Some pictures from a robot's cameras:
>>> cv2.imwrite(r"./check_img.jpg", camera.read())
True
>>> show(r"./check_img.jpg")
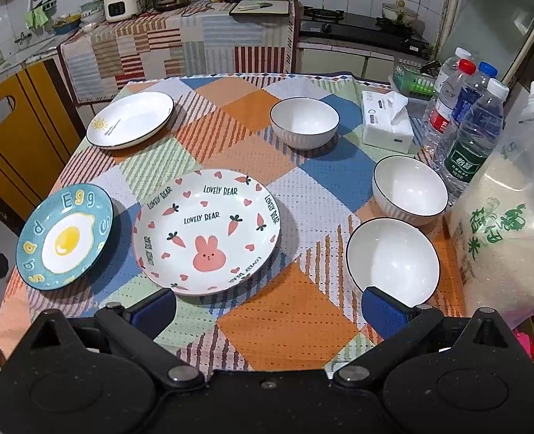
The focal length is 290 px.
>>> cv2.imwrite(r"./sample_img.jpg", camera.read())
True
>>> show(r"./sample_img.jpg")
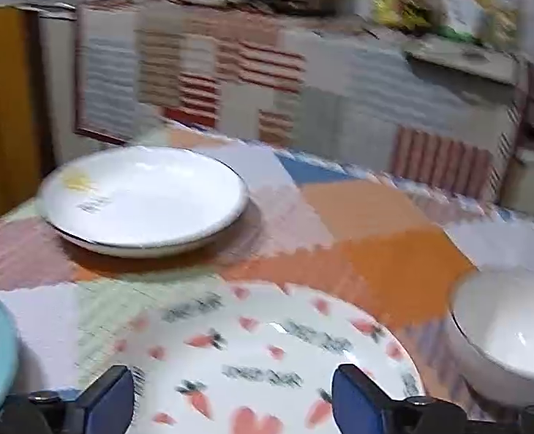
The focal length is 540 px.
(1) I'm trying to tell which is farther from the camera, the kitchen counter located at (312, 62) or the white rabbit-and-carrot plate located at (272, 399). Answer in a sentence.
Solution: That's the kitchen counter.
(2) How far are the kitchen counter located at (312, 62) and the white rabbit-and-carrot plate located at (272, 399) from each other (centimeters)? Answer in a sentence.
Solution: My estimate is 117.3 cm.
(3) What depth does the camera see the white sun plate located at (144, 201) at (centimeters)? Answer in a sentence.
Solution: The depth is 56.5 cm.
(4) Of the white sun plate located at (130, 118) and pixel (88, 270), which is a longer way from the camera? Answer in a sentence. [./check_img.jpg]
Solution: The white sun plate located at (130, 118) lies farther out.
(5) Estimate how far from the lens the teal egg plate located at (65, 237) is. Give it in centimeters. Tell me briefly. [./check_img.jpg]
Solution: 39.0 cm, roughly.
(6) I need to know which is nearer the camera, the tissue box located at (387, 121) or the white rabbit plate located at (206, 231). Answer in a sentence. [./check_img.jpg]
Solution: The white rabbit plate is closer.
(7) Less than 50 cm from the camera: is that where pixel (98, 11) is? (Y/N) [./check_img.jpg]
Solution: N.
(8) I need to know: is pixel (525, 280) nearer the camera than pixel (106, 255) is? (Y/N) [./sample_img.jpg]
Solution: Y.
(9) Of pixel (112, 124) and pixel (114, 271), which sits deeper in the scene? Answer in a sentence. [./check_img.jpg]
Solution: I'd go with pixel (112, 124).
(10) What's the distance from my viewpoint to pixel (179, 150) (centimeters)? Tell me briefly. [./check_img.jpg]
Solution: 51.7 cm.
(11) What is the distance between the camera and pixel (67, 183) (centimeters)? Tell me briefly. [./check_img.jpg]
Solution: Roughly 47.4 cm from the viewpoint.
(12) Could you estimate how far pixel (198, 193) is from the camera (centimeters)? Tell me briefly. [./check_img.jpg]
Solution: 43.6 cm from the camera.
